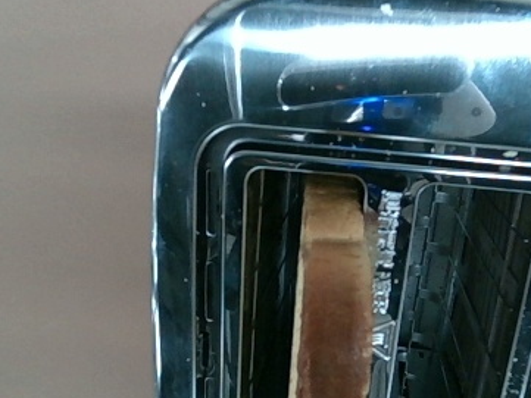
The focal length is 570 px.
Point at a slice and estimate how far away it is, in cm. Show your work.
Location: (330, 375)
Edges: (291, 354), (370, 360)
Size in the image = √((370 − 291)² + (360 − 354)²) = 79 px
Actual size ≈ 2.0 cm
Distance from the camera = focal length × actual size ÷ size in the image = 570 × 2.0 ÷ 79 = 14.4 cm
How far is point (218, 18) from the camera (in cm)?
15.9
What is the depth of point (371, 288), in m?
0.147
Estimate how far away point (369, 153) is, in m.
0.164
